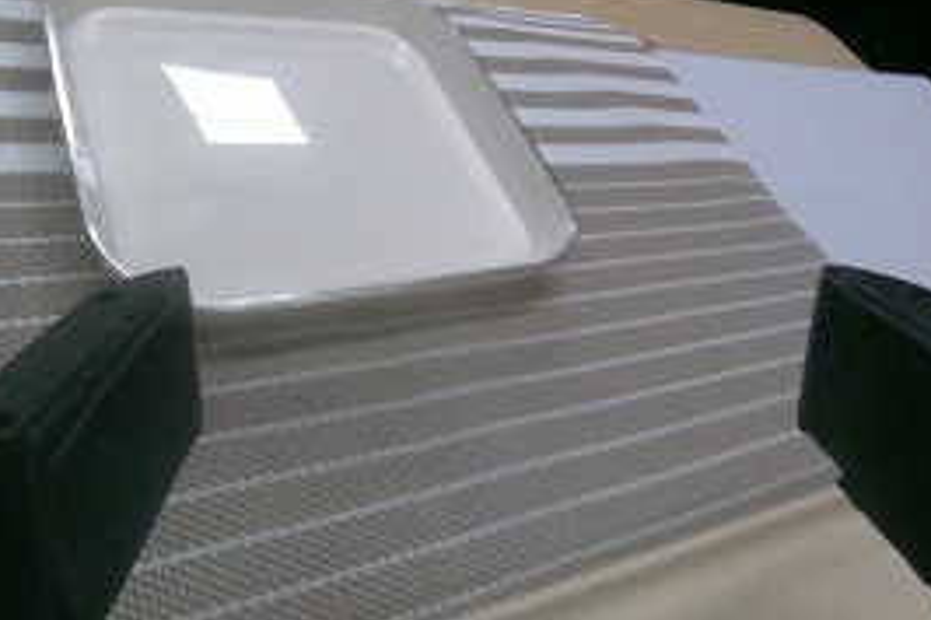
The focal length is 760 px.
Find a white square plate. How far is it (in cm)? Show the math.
Location: (288, 127)
Opposite edges: (71, 144), (495, 93)
Size in the image = sqrt((495 - 71)^2 + (144 - 93)^2) = 427 px
Real size: about 14.9 cm
Depth = focal length * real size / size in the image = 760 * 14.9 / 427 = 26.5 cm
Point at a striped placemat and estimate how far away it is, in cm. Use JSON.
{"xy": [421, 436], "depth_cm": 19.8}
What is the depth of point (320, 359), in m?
0.203
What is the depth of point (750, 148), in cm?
37.2
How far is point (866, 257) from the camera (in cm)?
34.3
